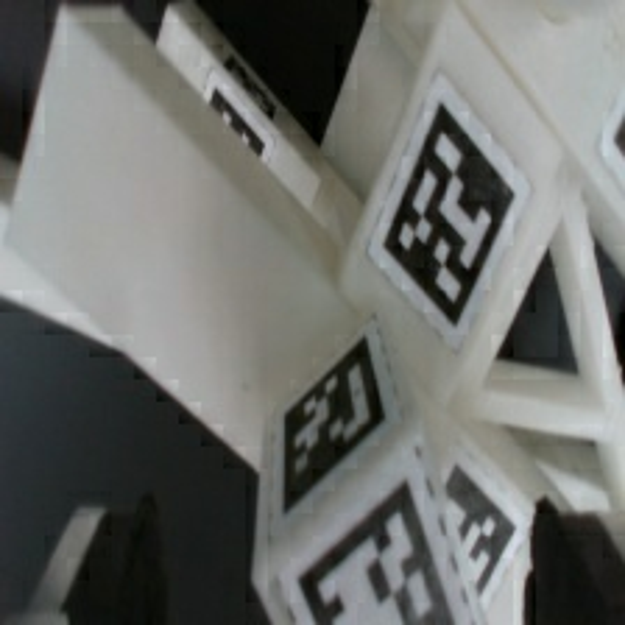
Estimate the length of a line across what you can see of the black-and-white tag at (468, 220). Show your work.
Real size ≈ 2.6 cm
Edges: (392, 187), (510, 239)
Apparent size = sqrt((510 - 392)^2 + (239 - 187)^2) = 129 px
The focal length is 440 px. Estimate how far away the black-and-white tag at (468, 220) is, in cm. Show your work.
Distance from the camera = focal length * real size / apparent size = 440 * 2.6 / 129 = 8.9 cm
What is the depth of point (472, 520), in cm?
10.8
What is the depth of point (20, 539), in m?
0.210
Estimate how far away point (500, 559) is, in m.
0.111
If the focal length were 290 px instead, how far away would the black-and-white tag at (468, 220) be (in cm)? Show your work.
Distance from the camera = focal length * real size / apparent size = 290 * 2.6 / 129 = 5.8 cm
